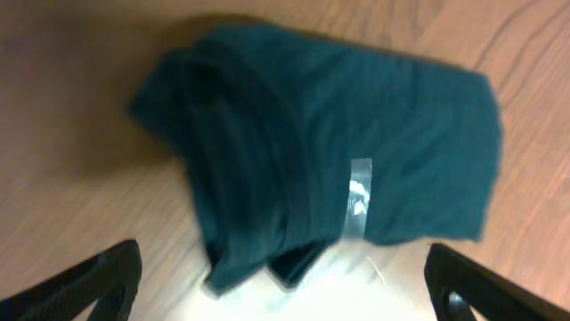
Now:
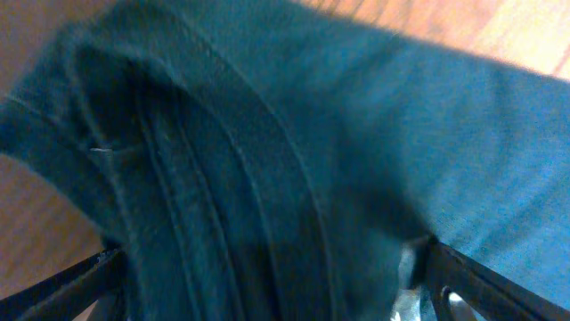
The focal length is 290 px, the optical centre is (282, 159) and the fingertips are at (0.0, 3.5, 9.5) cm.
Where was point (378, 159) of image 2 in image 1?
[333, 116]
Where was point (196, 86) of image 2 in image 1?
[237, 82]
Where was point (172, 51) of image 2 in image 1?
[228, 63]
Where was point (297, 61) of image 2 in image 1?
[289, 64]
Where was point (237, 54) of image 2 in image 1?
[256, 62]
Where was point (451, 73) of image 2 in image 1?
[382, 67]
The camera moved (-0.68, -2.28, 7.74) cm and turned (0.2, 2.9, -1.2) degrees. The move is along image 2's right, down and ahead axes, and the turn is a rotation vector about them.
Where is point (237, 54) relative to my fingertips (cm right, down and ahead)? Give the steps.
Match in image 1: (256, 62)
Lens distortion: small
With the camera's turn undone = (256, 62) rotated by (-0.2, -2.9, 1.2) degrees = (243, 62)
Disparity in y = 62 - 54 = 8 px, too small to triangulate
Estimated depth ≈ 10.7 cm
Right of the camera = (x - centre x) · depth / focal length = (237 - 282) · 10.7 / 290 = -1.7 cm
Down from the camera = (y - centre y) · depth / focal length = (54 - 159) · 10.7 / 290 = -3.9 cm
Offset = (right, down, depth) - fingertips = (-1.7, -3.9, 10.7) - (0.0, 3.5, 9.5) = (-1.7, -7.4, 1.2) cm
Between the fingers? no
